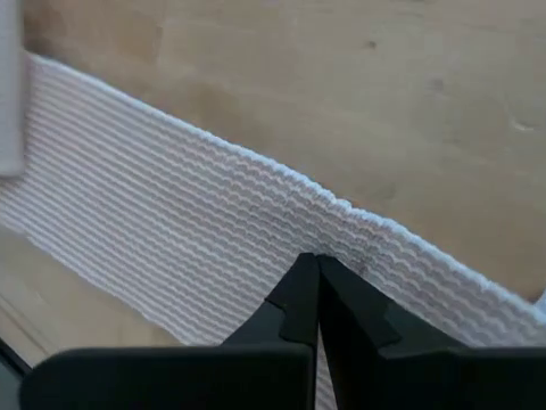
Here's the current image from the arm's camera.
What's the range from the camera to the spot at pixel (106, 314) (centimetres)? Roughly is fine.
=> 14 cm
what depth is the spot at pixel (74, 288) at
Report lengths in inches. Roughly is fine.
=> 6 in
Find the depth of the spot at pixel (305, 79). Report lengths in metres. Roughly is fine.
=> 0.09 m
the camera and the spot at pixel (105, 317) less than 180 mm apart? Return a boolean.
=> true
